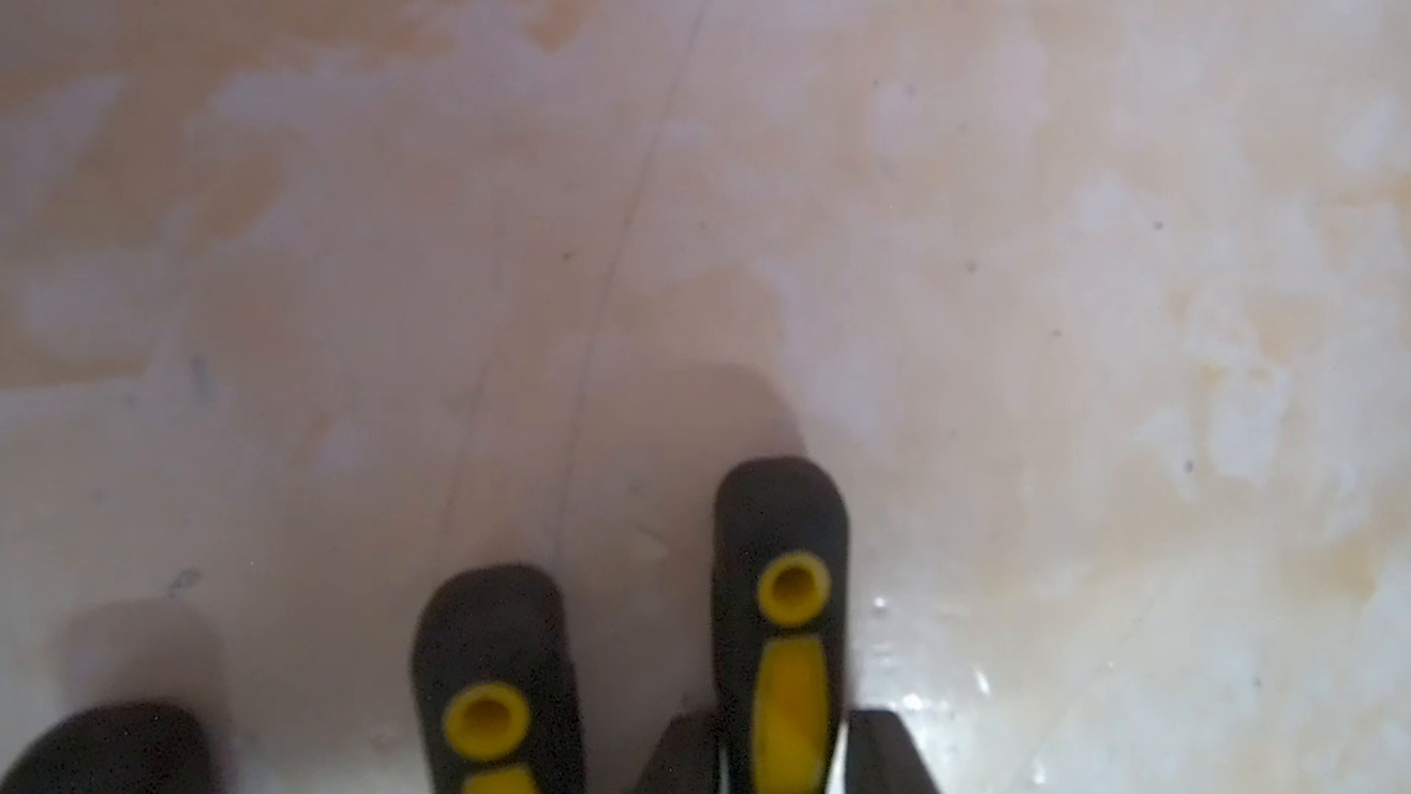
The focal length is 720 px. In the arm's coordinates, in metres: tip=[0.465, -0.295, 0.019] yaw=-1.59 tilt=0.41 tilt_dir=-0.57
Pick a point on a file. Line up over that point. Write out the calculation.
File: pixel (778, 553)
Spot straight below the gripper: (775, 749)
Gap right in the picture ≈ -0.003 m
Gap up in the picture ≈ 0.030 m
Picture right, in the arm's axes = (cos(yaw), sin(yaw)) = (cos(-1.59), sin(-1.59)) = (-0.019, -1.000)
Picture up, in the arm's axes = (-sin(yaw), cos(yaw)) = (1.000, -0.019)
Move = gap right * picture right + gap up * picture up = -0.003 * (-0.019, -1.000) + 0.030 * (1.000, -0.019) = (0.030, 0.002) m
New position = tip + move = (0.465, -0.295) + (0.030, 0.002) = (0.495, -0.293) m
Distance to move = sqrt(0.030^2 + 0.002^2) = 0.030 m
Lined up before moving (within 0.02 m)? 0.030 >= 0.02, so no
